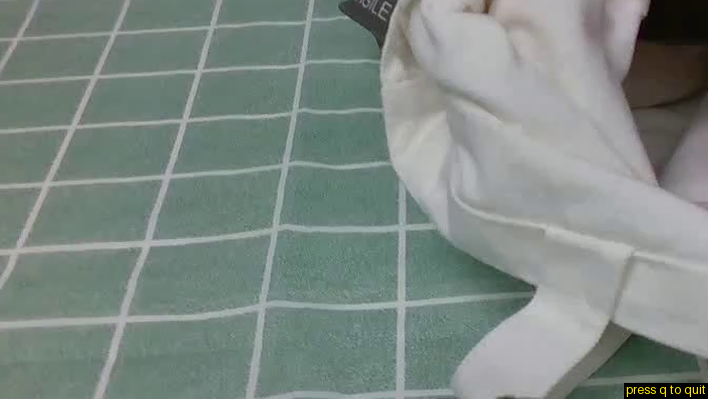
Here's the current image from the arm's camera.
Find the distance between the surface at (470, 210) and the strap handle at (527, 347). roughly 44mm
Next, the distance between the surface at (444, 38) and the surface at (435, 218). About 59mm.
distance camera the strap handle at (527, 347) That's 271mm.
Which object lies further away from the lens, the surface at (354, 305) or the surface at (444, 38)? The surface at (354, 305), by depth.
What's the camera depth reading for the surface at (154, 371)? The camera is 303mm from the surface at (154, 371).
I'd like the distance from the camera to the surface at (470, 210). Looks like 272mm.
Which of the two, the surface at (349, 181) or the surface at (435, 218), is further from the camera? The surface at (349, 181), I'd say.
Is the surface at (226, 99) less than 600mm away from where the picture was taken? Yes.
